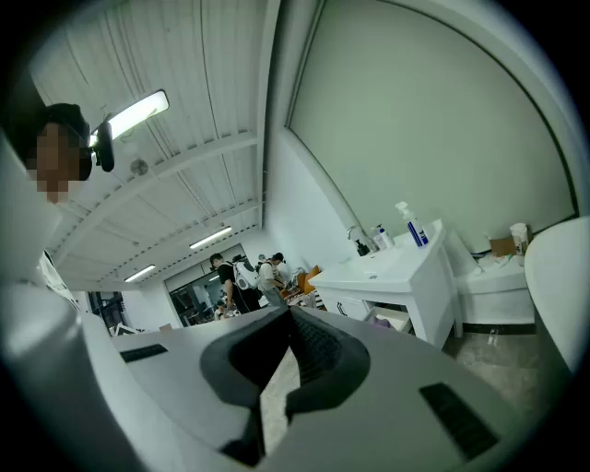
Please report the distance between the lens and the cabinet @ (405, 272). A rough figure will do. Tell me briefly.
Maybe 0.4 m.
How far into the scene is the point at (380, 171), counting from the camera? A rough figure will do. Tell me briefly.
Estimated at 0.9 m.
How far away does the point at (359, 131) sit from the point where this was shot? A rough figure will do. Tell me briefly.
Depth: 0.9 m.
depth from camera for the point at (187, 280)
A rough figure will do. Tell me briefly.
4.1 m.
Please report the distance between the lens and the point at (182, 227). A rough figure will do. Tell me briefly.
The camera is 2.9 m from the point at (182, 227).
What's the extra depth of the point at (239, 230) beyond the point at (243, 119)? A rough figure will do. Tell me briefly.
Around 3.2 m, I think.
